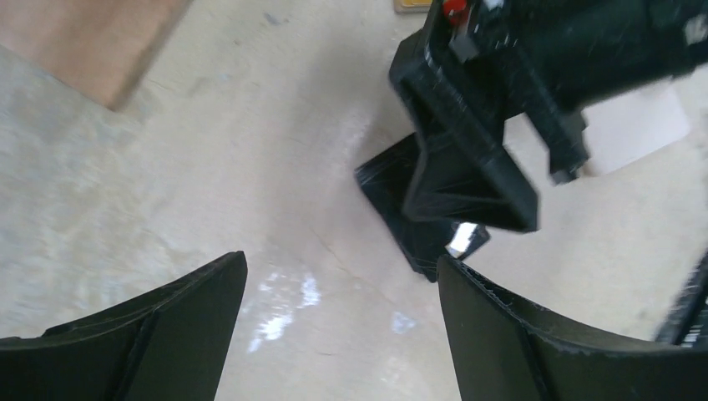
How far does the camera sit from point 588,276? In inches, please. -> 10.6 inches
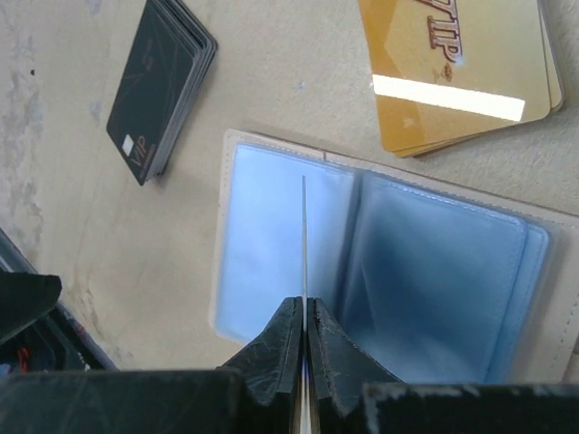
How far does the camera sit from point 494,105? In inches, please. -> 5.1 inches
